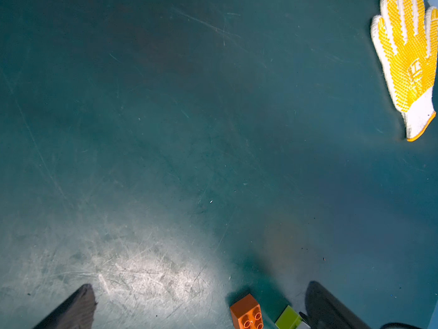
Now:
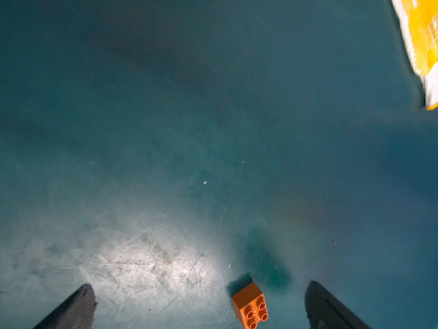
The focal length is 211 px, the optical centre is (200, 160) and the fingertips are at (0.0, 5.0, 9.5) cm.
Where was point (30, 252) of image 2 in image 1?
[57, 258]
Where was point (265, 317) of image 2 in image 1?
[260, 327]
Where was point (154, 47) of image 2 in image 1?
[174, 85]
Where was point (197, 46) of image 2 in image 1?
[210, 85]
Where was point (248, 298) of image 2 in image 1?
[245, 308]
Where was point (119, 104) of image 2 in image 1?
[142, 132]
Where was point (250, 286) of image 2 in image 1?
[247, 297]
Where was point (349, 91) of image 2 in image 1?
[338, 123]
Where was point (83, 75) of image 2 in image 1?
[114, 108]
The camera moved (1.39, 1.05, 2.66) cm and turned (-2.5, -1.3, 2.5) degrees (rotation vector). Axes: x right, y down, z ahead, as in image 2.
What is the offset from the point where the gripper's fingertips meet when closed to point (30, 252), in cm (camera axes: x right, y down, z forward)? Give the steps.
In image 1: (57, 258)
Lens distortion: small
Corrected for the turn = (57, 258) rotated by (2.5, 1.3, -2.5) degrees = (71, 251)
Parallax in x = 71 − 30 = 41 px
Pixels from centre = 71 − 200 = -129 px
Depth = (focal length × move right − pixels from centre × move ahead) / parallax = (211 × 1.39 − (-129) × 2.66) / 41 = (293.29 − (-343.14)) / 41 = 636.43 / 41 = 15.5 cm
Right of the camera ≈ -12.5 cm
Down from the camera ≈ 6.3 cm
From the fingertips = (right, down, depth) − fingertips = (-12.5, 6.3, 15.5) − (0.0, 5.0, 9.5) = (-12.5, 1.3, 6.0) cm
Between the fingers? no
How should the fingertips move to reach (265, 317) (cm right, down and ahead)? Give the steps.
In image 1: (260, 327)
Lens distortion: small
Corrected for the turn = (260, 327) rotated by (2.5, 1.3, -2.5) degrees = (270, 311)
Parallax in y = 311 − 317 = -6 px, too small to triangulate
Depth ≈ 23.9 cm
Right of the camera ≈ 7.4 cm
Down from the camera ≈ 16.6 cm
From the fingertips = (right, down, depth) − fingertips = (7.4, 16.6, 23.9) − (0.0, 5.0, 9.5) = (7.4, 11.6, 14.4) cm
Between the fingers? no
